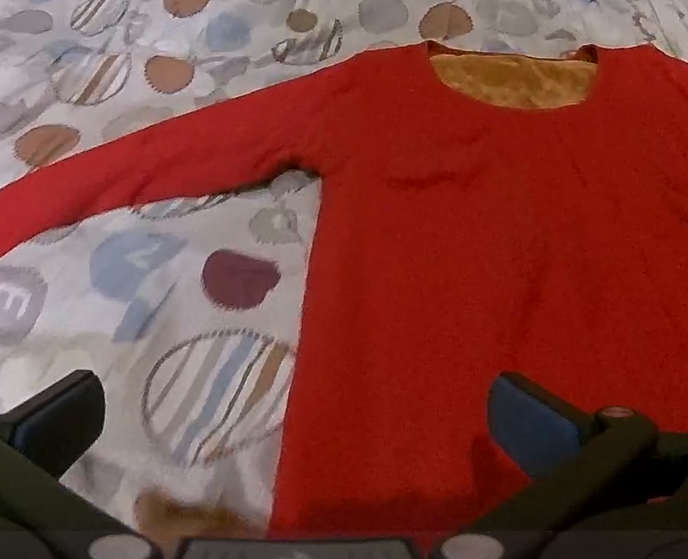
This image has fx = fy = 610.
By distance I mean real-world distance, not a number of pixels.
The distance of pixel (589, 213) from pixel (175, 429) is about twenty-seven centimetres.
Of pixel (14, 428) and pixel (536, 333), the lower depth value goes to pixel (14, 428).
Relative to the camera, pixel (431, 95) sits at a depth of forty-eight centimetres.
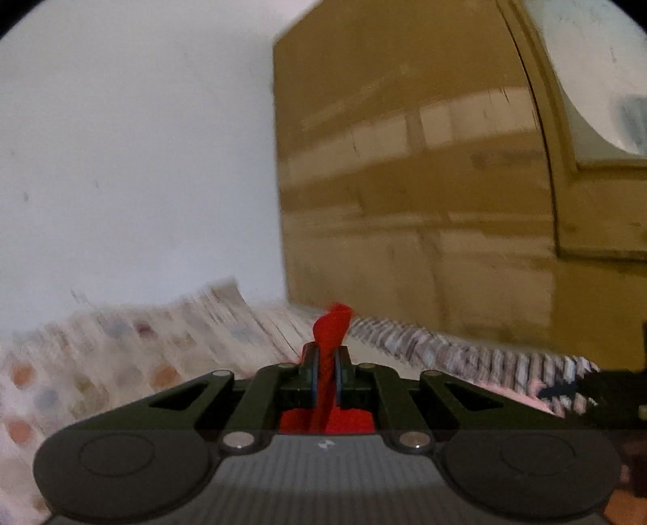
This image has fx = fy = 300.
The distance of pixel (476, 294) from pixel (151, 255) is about one hundred thirty-four centimetres.
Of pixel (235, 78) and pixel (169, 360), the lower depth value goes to pixel (169, 360).
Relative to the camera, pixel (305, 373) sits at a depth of eleven centimetres.
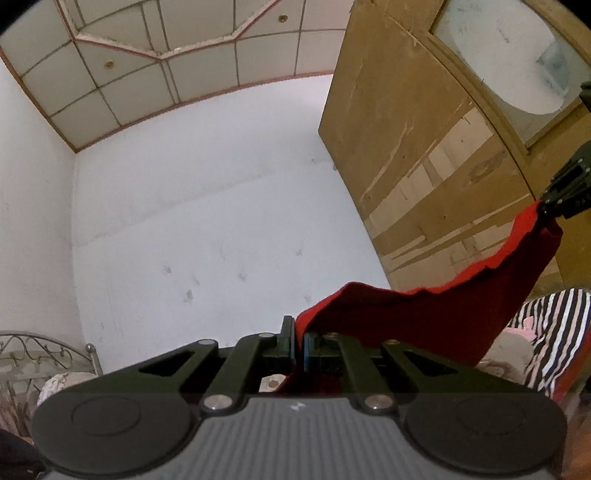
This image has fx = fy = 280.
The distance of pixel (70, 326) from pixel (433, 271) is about two hundred forty-four centimetres.
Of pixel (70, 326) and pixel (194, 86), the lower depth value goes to pixel (70, 326).
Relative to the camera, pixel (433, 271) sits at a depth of one hundred thirty-eight centimetres.
